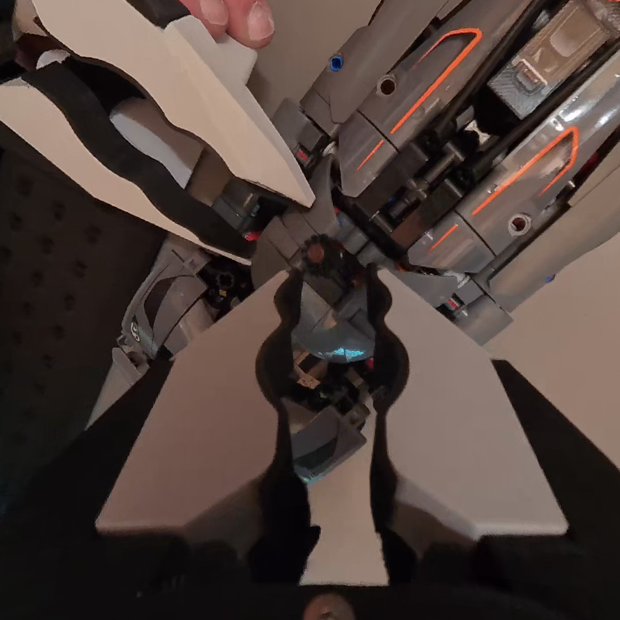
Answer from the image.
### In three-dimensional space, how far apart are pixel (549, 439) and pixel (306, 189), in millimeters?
110

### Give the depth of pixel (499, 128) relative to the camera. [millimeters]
138

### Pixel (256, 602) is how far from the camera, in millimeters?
51

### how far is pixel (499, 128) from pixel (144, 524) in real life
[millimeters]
142

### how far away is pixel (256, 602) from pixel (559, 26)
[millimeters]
156

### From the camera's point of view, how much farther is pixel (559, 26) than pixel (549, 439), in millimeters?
50

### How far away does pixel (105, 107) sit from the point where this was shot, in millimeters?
171

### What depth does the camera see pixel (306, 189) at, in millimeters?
154

